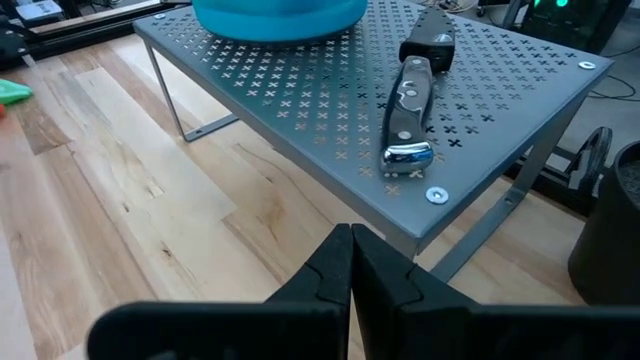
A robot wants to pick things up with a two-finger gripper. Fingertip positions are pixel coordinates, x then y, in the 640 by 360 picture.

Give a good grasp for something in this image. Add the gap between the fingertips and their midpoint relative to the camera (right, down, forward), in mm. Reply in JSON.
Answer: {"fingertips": [[366, 107], [453, 117]], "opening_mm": 47, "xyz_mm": [48, -38, 176]}

